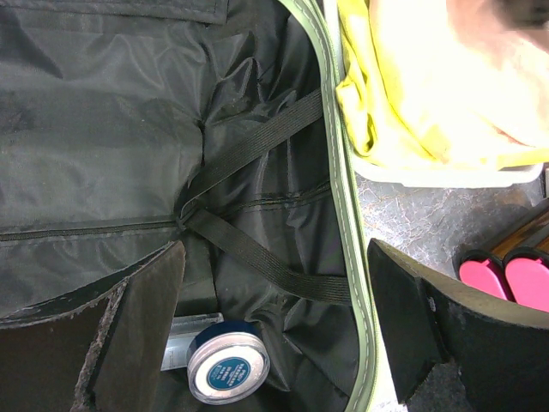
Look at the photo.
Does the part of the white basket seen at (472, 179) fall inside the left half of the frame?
No
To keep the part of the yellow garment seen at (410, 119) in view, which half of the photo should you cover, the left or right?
Left
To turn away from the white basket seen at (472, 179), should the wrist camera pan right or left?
Left
